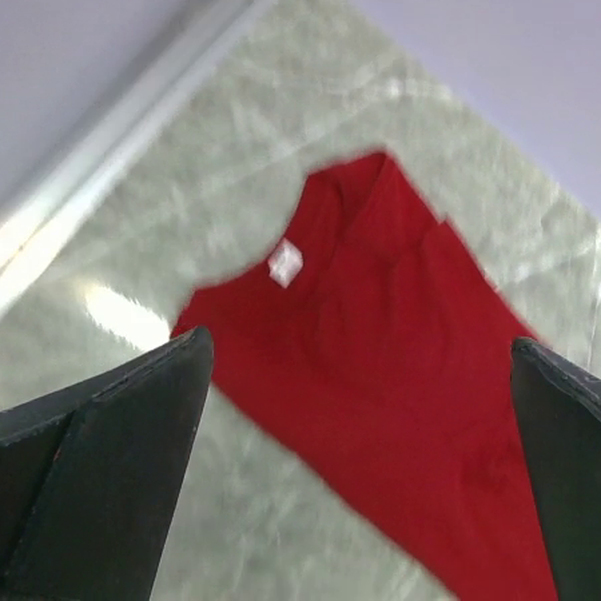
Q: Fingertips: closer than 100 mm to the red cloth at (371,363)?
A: No
